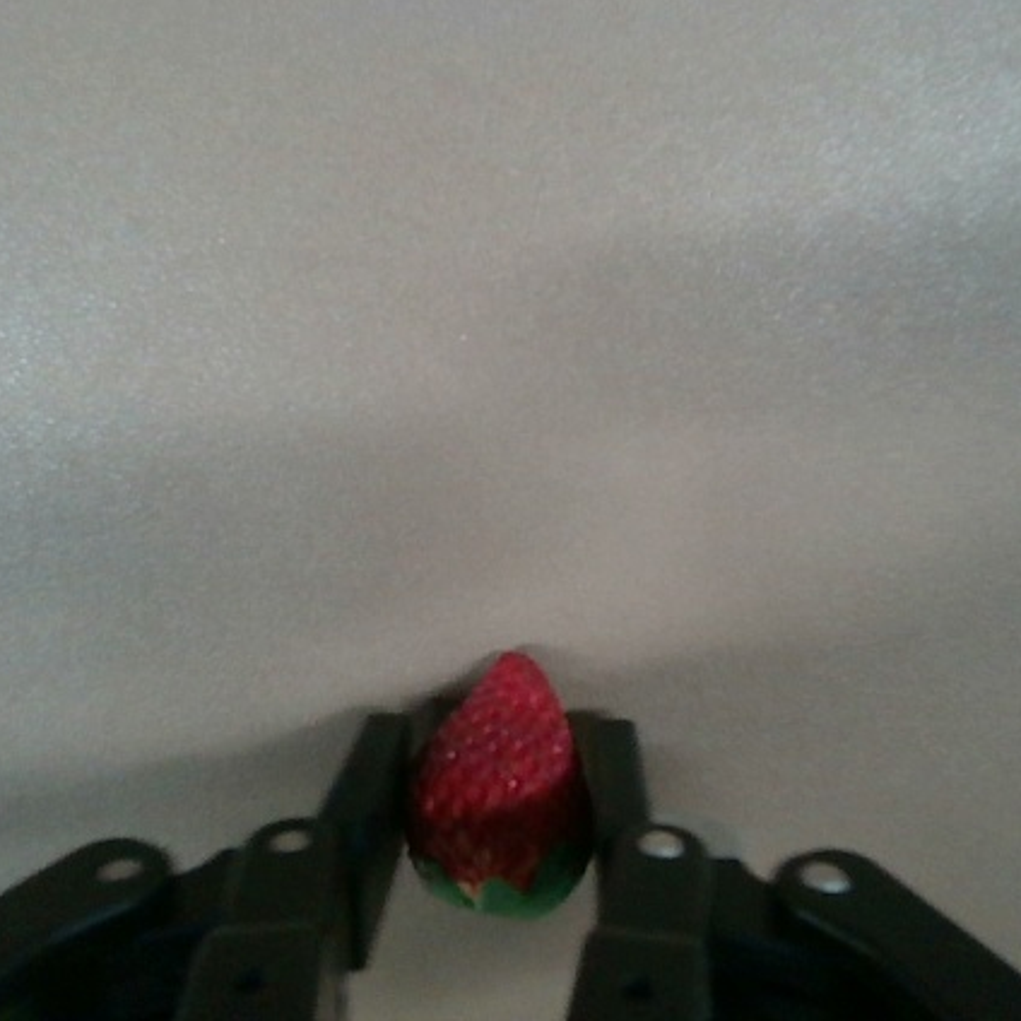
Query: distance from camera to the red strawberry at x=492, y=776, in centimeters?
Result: 13.9 cm
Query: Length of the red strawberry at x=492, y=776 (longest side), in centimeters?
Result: 3.8 cm
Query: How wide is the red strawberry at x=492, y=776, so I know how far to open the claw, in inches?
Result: 1.1 in
